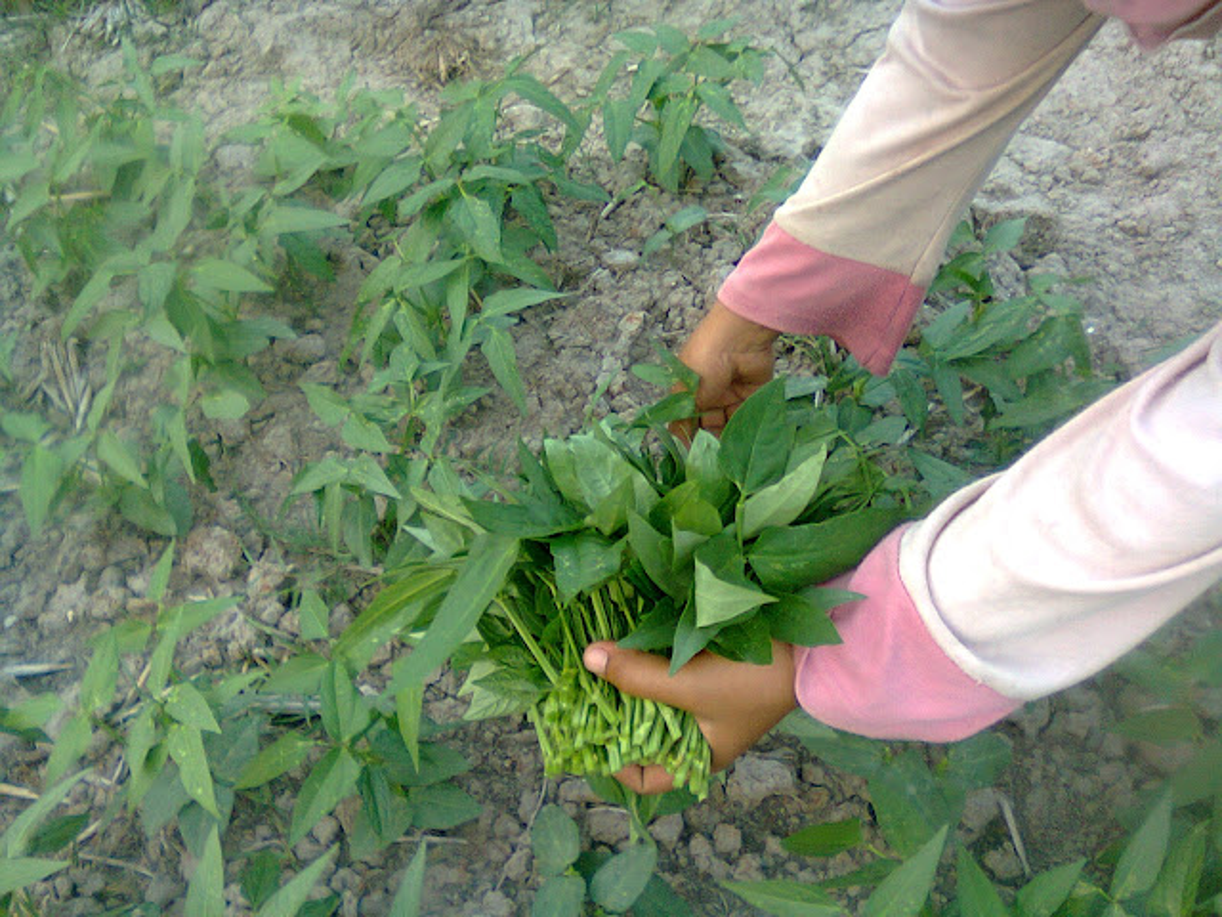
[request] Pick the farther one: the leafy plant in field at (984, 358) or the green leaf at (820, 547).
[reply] the leafy plant in field
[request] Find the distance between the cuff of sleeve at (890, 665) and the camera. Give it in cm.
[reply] 85cm.
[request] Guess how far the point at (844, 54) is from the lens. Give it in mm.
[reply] About 1563mm.
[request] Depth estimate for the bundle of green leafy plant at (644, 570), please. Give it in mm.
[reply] It's 942mm away.
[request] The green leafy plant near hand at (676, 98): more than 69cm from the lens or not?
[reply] Yes
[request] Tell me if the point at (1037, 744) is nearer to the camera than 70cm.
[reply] No
